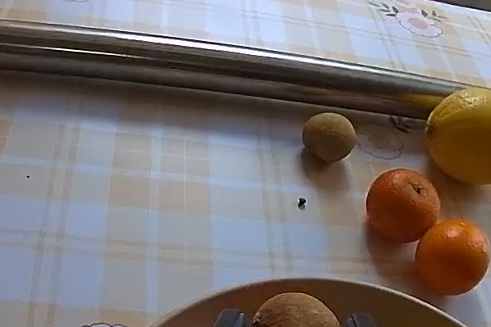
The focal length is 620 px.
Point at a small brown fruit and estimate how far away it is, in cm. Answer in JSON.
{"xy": [327, 135], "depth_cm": 32.6}
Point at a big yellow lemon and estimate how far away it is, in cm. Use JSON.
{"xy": [476, 135], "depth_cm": 32.9}
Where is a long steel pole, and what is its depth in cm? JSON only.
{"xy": [56, 44], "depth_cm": 31.0}
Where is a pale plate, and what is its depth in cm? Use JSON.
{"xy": [427, 324], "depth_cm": 25.2}
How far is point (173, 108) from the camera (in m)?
0.334
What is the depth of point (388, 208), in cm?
29.8
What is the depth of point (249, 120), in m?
0.345
